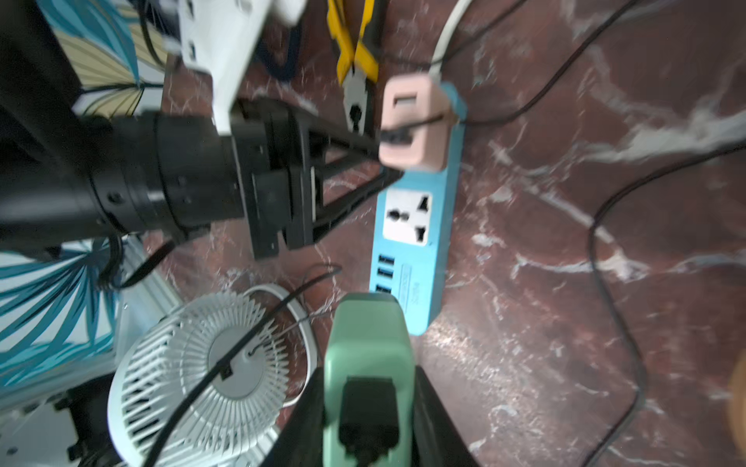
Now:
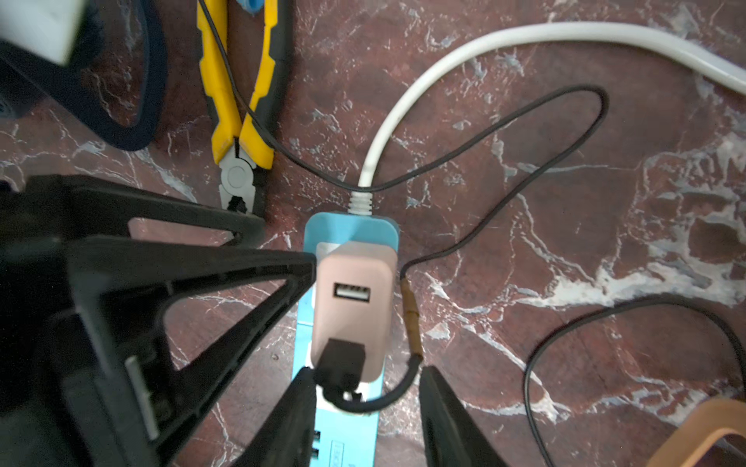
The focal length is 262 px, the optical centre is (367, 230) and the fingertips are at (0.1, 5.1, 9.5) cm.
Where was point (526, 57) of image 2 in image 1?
out of view
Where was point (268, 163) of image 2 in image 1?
[375, 73]
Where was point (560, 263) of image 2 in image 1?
[640, 111]
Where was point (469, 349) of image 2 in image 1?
[531, 209]
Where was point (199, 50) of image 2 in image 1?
[326, 5]
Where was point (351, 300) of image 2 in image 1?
[404, 105]
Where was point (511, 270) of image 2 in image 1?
[579, 128]
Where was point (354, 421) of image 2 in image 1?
[419, 250]
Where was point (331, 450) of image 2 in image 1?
[401, 271]
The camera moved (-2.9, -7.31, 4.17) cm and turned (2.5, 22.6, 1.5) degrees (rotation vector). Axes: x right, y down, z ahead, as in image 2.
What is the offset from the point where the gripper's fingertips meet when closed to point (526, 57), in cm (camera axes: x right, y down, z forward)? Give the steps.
In image 1: out of view, so can't triangulate
Depth ≈ 14.5 cm
Right of the camera ≈ 8.8 cm
Down from the camera ≈ -8.9 cm
Offset = (right, down, depth) - fingertips = (8.8, -8.9, 14.5) - (0.1, 5.1, 9.5) = (8.7, -14.0, 5.0) cm
Would closing now pinch that exact spot? no
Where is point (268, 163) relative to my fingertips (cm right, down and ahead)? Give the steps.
In image 1: (375, 73)
Lens distortion: small, but non-square pixels can throw off triangulation
Depth ≈ 15.8 cm
Right of the camera ≈ -6.0 cm
Down from the camera ≈ -3.8 cm
Offset = (right, down, depth) - fingertips = (-6.0, -3.8, 15.8) - (0.1, 5.1, 9.5) = (-6.1, -8.9, 6.3) cm
Would closing now pinch that exact spot? no
